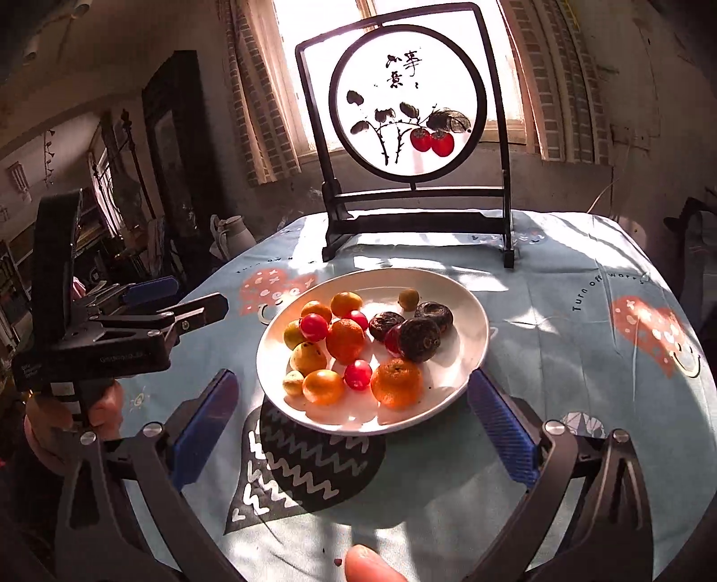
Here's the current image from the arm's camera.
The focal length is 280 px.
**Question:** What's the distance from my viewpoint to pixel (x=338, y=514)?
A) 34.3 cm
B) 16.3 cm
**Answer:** B

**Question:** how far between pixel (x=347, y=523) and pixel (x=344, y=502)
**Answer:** 2.0 cm.

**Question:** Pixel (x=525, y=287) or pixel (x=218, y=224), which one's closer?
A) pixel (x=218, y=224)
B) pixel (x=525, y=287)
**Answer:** B

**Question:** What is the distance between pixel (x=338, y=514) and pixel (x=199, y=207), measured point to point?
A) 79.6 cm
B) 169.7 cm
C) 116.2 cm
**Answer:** B

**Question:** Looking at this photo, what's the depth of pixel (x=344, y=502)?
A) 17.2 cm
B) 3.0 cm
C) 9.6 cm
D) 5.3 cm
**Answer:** A

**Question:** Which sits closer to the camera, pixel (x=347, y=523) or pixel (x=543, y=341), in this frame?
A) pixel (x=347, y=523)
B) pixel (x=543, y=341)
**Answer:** A

